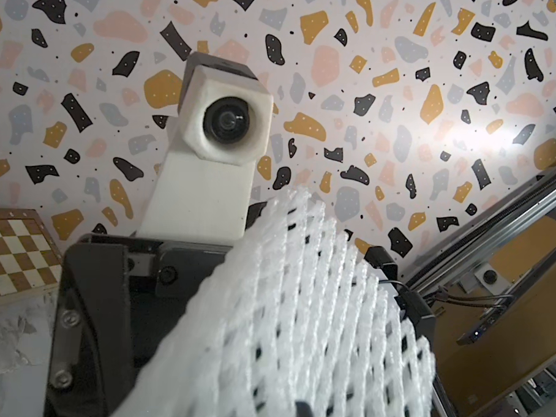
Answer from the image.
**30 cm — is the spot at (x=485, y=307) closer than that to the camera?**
Nope.

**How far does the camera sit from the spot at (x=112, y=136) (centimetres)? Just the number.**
64.6

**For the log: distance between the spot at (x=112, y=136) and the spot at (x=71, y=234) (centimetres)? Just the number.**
16.6

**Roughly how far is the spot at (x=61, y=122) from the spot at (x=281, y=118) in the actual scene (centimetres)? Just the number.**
33.8

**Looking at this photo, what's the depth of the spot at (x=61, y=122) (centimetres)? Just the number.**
62.7

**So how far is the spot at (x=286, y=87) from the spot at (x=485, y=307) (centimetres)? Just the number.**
46.6

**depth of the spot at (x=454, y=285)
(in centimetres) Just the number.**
76.4

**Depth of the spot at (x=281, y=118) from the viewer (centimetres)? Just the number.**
68.3

